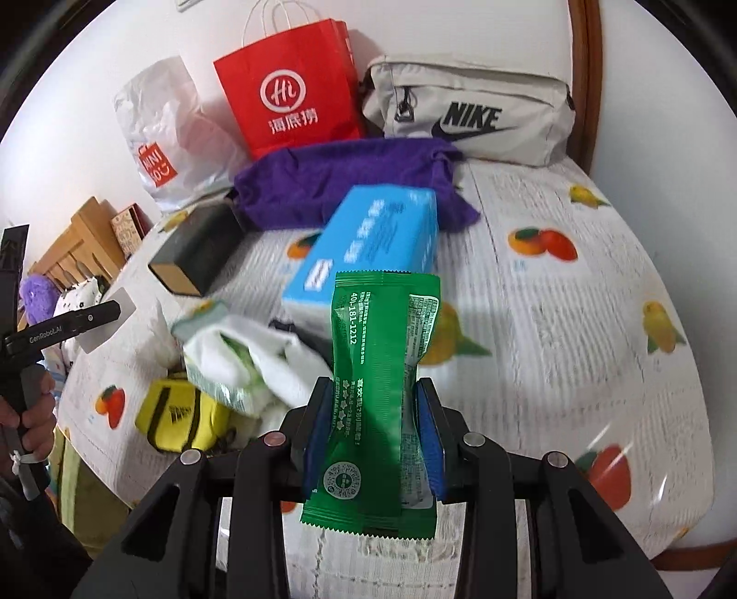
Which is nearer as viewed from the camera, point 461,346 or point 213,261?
point 461,346

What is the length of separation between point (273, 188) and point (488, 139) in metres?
0.358

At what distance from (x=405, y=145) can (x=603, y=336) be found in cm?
39.4

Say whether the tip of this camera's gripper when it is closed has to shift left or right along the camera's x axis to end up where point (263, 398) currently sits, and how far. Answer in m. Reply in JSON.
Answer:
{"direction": "left", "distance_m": 0.074}

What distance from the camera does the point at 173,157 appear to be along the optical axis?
1.209 feet

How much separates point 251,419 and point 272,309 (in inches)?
4.41

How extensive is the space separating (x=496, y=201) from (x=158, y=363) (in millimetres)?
452

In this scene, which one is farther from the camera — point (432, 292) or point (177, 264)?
point (177, 264)

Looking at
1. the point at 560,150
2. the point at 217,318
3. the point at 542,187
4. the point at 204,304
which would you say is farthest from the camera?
the point at 560,150

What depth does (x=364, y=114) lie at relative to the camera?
419mm

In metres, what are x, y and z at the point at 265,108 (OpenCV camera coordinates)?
(-0.199, -0.375, 0.390)

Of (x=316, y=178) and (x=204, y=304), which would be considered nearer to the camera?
(x=204, y=304)

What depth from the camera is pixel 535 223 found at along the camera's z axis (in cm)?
28.5

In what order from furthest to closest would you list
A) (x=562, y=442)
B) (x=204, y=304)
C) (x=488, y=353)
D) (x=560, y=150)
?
(x=560, y=150)
(x=204, y=304)
(x=488, y=353)
(x=562, y=442)

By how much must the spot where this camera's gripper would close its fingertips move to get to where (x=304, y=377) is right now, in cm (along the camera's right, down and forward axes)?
(-4.2, 0.1, 3.1)

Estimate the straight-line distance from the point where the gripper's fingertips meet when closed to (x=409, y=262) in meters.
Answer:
0.102

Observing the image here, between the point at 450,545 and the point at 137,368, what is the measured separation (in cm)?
36.3

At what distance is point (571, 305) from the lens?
21.4 cm

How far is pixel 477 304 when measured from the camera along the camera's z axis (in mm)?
232

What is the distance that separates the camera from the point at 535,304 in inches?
8.74

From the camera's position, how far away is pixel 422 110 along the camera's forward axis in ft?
1.173

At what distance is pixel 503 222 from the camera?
0.292m

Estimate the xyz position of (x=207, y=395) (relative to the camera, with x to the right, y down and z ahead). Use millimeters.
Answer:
(-127, 63, 183)

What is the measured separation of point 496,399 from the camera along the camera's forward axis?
0.593 ft

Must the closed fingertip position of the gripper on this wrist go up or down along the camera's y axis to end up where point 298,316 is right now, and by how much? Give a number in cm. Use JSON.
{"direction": "up", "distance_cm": 3.4}

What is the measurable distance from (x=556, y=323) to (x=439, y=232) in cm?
15.6

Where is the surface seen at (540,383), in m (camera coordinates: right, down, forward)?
(0.123, 0.052, 0.181)
